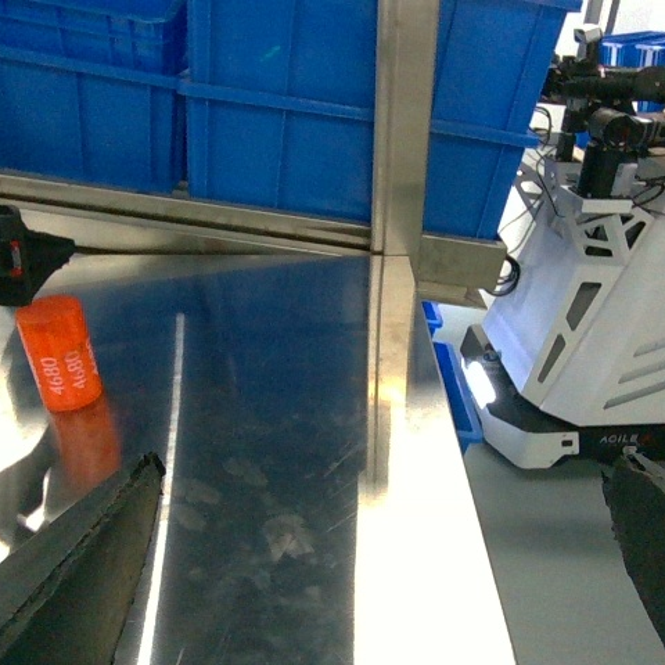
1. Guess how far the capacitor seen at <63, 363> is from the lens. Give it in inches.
16.8 inches
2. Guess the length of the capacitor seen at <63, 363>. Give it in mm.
95 millimetres
